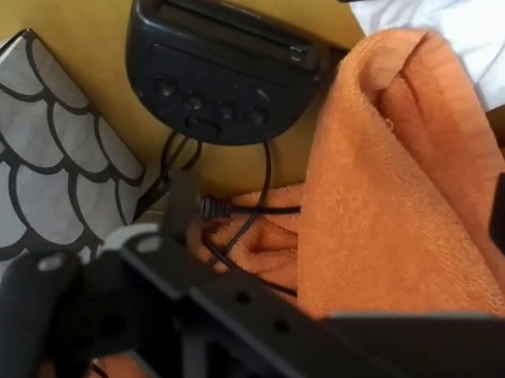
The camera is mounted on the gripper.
Q: Looking at this image, is the clock narrow enough for a gripper whose fingers open to 5 cm?
A: No
Q: Taking the towel seen at (394, 219) as the fixed target, in which direction, right or left, must the clock travel within the frame?
A: Right
Q: quick one: does the clock move right or left to get to the box seen at (9, 174)?
A: Left
Q: In screen terms, is the clock up or down from the towel seen at (394, 219)?
A: Up
